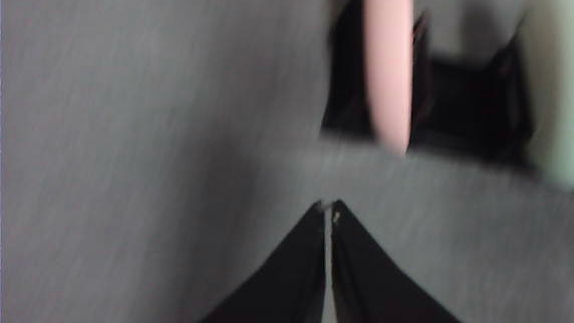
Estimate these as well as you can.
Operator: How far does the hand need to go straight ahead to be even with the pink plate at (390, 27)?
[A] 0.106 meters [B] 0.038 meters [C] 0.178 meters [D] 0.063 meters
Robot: [C] 0.178 meters
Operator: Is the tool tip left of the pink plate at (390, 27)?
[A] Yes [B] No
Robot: [A] Yes
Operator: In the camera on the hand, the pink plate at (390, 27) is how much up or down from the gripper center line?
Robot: 0.018 meters up
